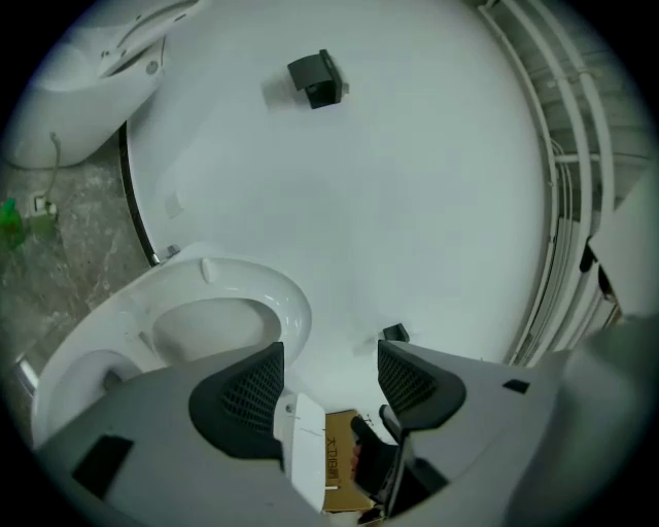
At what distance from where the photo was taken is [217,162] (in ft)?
1.443

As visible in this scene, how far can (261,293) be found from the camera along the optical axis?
0.296 metres

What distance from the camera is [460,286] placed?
66.9cm

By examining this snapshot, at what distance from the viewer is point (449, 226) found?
1.848 feet

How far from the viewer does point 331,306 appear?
0.662 meters

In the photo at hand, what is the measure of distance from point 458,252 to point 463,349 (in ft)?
2.707

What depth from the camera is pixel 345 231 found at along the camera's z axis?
55.7cm

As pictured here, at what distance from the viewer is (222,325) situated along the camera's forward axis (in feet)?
0.952

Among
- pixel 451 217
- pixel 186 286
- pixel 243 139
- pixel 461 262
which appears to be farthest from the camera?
pixel 461 262

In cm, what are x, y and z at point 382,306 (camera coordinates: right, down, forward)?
(23.0, 18.3, 67.5)

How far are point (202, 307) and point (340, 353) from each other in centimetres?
70.3

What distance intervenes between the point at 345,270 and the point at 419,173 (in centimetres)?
47.3

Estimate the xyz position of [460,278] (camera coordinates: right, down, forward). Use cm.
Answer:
(64.8, 6.4, 65.2)

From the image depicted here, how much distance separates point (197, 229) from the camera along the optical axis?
20.19 inches

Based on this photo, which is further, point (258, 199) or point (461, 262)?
point (461, 262)

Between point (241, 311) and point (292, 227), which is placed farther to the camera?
point (292, 227)

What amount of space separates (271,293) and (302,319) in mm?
93
